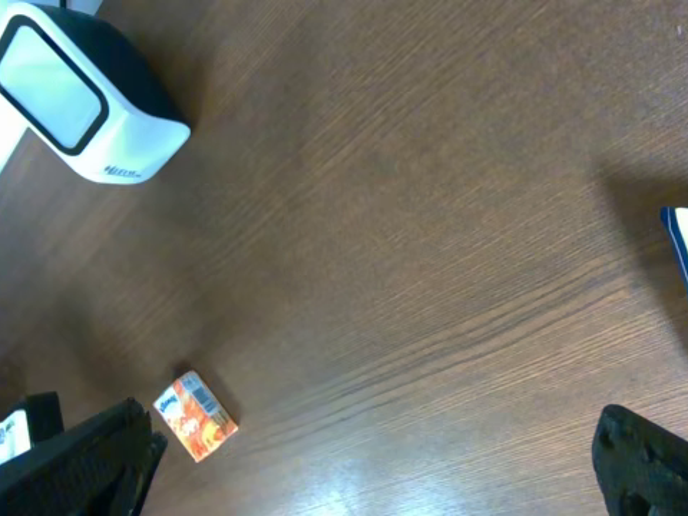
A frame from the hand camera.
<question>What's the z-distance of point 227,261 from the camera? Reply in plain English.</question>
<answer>By my estimate, point 227,261 is 42.0 centimeters from the camera.</answer>
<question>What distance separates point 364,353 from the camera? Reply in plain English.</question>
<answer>The picture puts point 364,353 at a depth of 37.6 centimeters.</answer>
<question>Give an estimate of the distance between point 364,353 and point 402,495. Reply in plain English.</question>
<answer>A string stretched from point 364,353 to point 402,495 would measure 13.1 centimeters.</answer>
